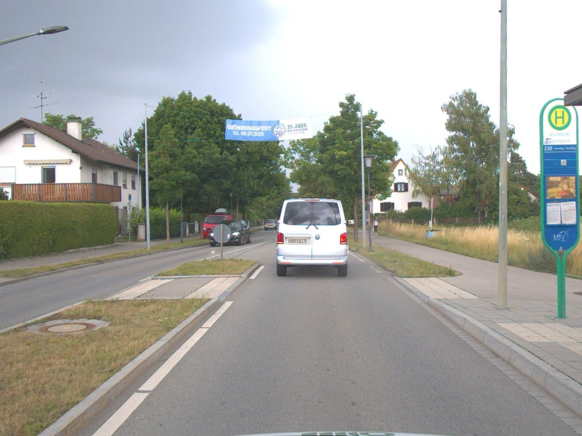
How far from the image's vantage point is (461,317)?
27.7 ft

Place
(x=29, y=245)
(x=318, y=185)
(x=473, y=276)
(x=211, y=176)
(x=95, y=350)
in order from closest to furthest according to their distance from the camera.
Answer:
(x=95, y=350), (x=473, y=276), (x=29, y=245), (x=211, y=176), (x=318, y=185)

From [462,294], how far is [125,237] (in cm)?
3554

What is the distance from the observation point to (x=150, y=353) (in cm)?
627

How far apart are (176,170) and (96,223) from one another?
5.48m

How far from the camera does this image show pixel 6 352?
664cm

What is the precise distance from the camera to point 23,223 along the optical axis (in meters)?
22.4

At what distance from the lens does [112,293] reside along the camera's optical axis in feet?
41.9

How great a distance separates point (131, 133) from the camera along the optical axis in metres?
60.4

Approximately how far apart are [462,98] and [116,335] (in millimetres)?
76289

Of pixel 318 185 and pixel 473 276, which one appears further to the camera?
pixel 318 185

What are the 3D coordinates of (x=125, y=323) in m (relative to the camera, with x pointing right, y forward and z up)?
(-2.30, 8.31, -1.41)

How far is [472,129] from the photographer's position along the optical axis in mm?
76254

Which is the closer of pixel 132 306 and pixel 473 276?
pixel 132 306

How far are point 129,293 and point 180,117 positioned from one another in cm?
4463

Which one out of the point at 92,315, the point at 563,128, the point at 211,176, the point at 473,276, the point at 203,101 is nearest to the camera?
the point at 563,128

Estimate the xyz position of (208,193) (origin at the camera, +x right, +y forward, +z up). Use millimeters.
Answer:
(-5296, 37871, 1490)

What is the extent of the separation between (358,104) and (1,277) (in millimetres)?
22369

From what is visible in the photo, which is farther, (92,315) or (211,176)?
(211,176)

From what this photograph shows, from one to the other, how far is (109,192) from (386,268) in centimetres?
3226

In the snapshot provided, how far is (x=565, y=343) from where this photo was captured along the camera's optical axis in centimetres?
629

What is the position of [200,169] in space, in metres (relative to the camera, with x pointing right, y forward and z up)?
(-5.85, 38.25, 2.97)

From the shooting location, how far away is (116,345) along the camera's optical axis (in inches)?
261
